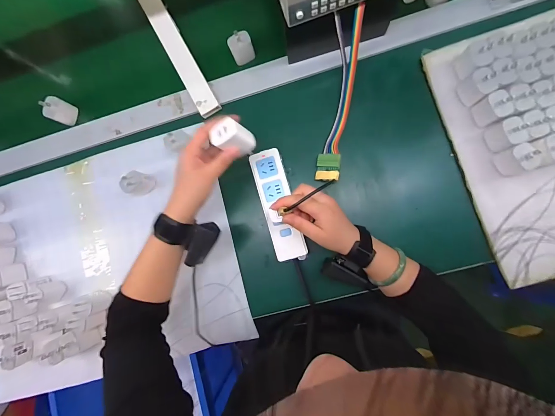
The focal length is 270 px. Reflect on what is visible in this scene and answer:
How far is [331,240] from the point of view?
39.6 cm

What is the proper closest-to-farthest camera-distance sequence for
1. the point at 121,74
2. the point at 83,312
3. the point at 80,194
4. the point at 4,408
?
the point at 83,312
the point at 80,194
the point at 4,408
the point at 121,74

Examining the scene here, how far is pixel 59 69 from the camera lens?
851mm

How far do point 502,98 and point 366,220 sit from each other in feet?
0.863

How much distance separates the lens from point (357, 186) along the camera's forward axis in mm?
483

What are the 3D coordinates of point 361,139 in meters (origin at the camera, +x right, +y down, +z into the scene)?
(0.148, -0.122, 0.482)

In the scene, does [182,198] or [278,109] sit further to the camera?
[278,109]

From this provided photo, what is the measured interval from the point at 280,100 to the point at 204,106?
14.4 cm

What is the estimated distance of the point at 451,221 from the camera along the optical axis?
45.3cm

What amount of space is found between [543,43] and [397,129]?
22.6 centimetres

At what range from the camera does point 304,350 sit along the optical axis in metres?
0.533

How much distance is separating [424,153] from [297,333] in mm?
413

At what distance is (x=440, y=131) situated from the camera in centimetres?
46.8

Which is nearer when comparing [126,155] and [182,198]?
[182,198]

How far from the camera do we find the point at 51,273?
0.533 meters

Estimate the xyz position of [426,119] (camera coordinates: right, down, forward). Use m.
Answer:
(0.257, -0.153, 0.470)

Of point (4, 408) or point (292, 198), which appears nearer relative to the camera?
point (292, 198)

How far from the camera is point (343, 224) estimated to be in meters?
0.409

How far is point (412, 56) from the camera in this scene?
482 millimetres

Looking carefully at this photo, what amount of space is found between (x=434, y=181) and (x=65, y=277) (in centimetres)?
70.4

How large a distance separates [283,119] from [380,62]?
0.207 m

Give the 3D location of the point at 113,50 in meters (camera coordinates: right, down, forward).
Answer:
(-0.560, -0.540, 0.932)

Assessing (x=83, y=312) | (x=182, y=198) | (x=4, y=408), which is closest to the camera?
(x=182, y=198)
